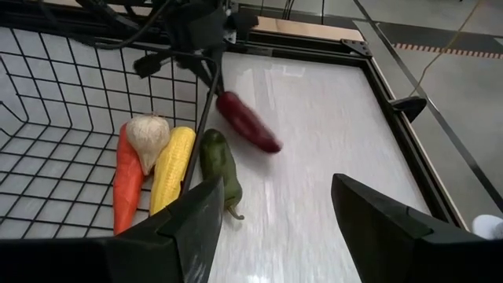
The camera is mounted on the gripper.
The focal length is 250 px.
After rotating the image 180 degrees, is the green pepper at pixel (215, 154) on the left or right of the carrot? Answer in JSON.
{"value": "left"}
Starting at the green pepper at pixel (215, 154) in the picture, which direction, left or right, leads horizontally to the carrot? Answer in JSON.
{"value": "left"}
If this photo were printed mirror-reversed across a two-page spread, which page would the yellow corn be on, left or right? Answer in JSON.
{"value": "right"}
